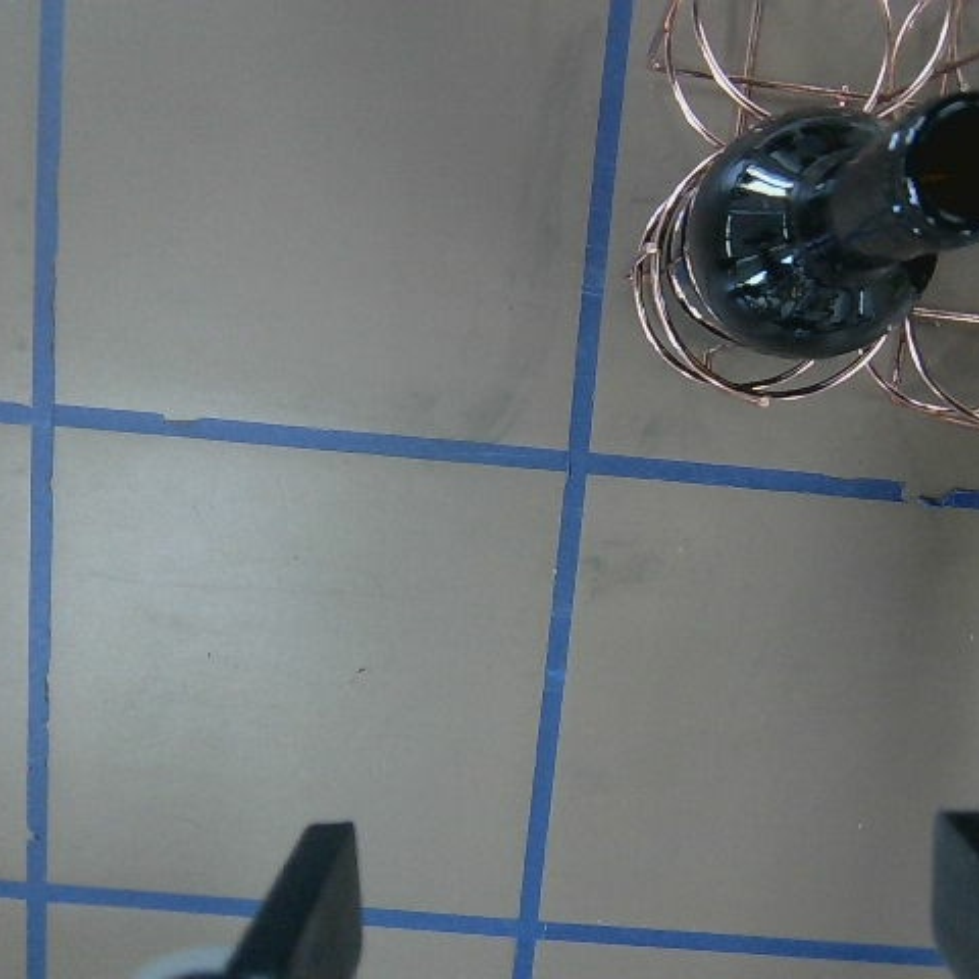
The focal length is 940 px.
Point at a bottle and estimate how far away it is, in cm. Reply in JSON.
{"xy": [825, 213], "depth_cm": 22.6}
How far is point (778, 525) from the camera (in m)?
0.445
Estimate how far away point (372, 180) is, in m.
0.415
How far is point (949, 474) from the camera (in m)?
0.443
